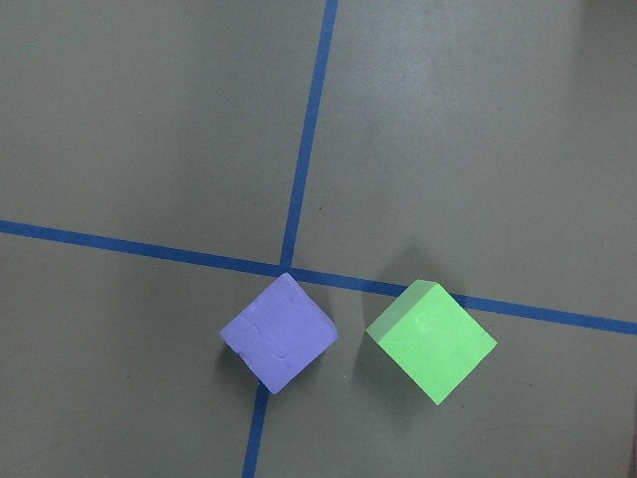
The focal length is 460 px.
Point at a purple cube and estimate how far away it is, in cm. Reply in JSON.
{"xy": [282, 331], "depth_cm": 31.9}
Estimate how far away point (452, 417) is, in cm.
37.5
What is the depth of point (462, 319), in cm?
32.0
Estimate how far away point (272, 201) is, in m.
0.382
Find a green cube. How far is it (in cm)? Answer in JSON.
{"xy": [436, 343], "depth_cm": 31.8}
